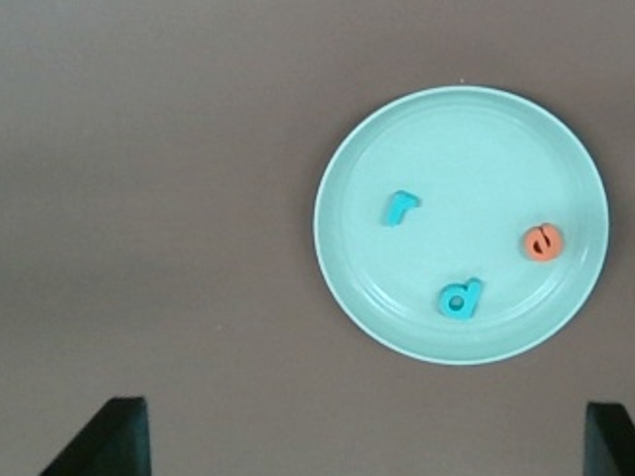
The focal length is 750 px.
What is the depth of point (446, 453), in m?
0.569
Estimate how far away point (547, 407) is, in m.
0.557
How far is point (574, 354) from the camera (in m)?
0.546
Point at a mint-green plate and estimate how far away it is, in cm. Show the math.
Location: (492, 166)
Edge pixels: (315, 225), (607, 225)
Span in pixels = 607 - 315 = 292 px
Physical span ~ 19.8 cm
Distance = focal length * physical span / span in pixels = 750 * 19.8 / 292 = 50.9 cm
